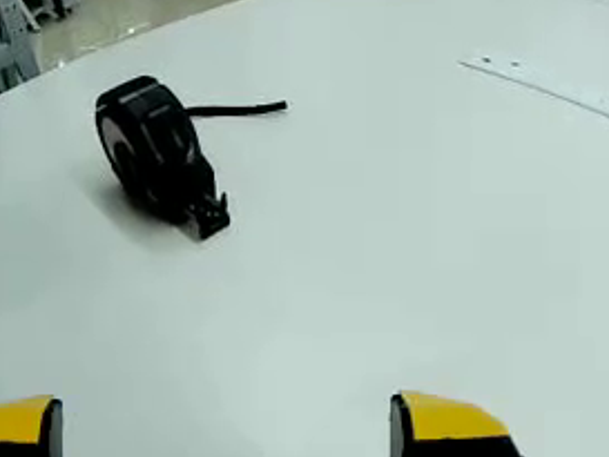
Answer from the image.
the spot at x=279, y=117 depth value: 16.2 inches.
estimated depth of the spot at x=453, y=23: 23.4 inches.
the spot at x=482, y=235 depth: 11.2 inches.
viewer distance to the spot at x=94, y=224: 12.3 inches.
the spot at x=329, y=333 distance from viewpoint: 9.4 inches.
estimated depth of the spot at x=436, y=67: 18.9 inches.
